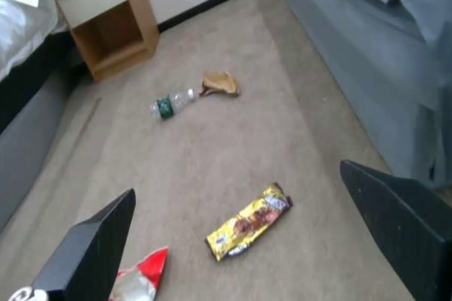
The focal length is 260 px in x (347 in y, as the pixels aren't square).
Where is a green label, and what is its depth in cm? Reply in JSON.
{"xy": [165, 106], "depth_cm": 99.1}
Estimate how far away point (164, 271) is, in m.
0.592
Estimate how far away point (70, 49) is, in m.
1.587
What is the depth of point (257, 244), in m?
0.554
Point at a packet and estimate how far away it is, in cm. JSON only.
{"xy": [239, 232], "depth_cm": 57.1}
